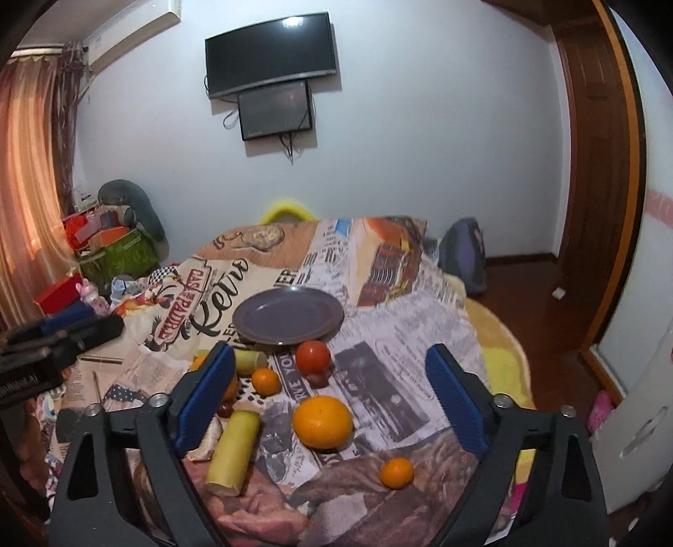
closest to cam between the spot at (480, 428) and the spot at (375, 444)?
The spot at (480, 428) is closer.
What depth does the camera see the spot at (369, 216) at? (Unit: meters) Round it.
Somewhere near 1.5 m.
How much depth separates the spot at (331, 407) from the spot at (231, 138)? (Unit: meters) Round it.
Around 1.0 m deeper.
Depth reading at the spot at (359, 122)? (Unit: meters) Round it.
That's 1.2 m.
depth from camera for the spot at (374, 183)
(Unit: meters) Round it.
Close to 1.4 m.
